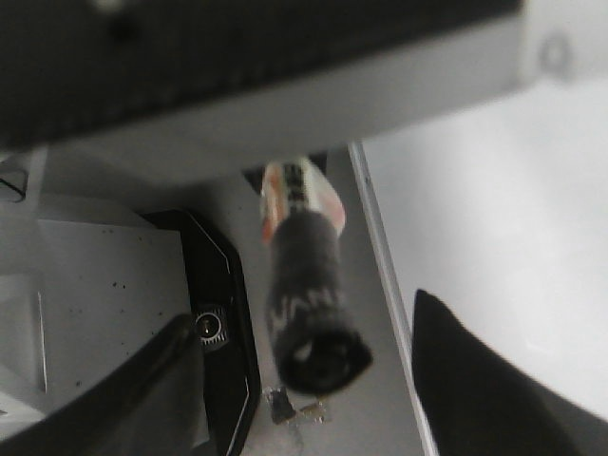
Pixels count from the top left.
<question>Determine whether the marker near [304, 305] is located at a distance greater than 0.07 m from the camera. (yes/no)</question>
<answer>yes</answer>
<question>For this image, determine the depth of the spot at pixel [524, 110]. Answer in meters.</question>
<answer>0.311 m</answer>
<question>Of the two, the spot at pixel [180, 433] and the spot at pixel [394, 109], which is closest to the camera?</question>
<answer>the spot at pixel [180, 433]</answer>
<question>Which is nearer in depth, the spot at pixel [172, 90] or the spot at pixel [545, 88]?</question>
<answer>the spot at pixel [172, 90]</answer>
